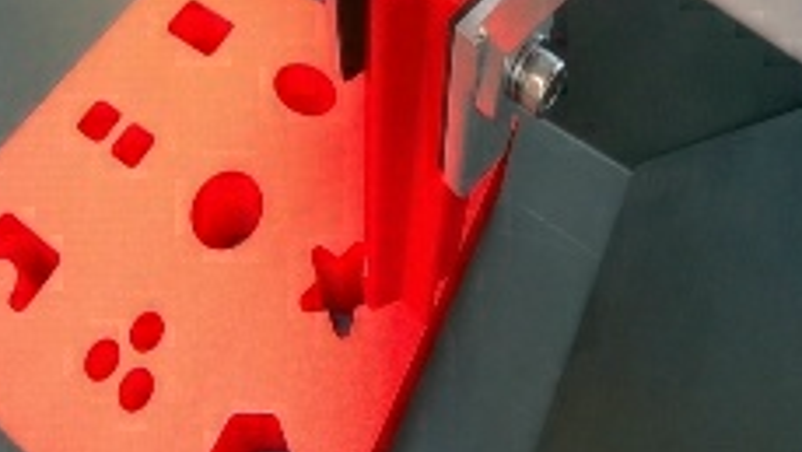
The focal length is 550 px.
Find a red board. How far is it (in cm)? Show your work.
Location: (145, 275)
Opposite edges: (47, 103), (384, 440)
Size in the image = √((384 − 47)² + (440 − 103)²) = 477 px
Real size ≈ 22.8 cm
Distance = focal length × real size / size in the image = 550 × 22.8 / 477 = 26.3 cm
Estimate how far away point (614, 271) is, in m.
0.306
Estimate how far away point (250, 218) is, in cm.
30.1
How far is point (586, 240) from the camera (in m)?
0.326
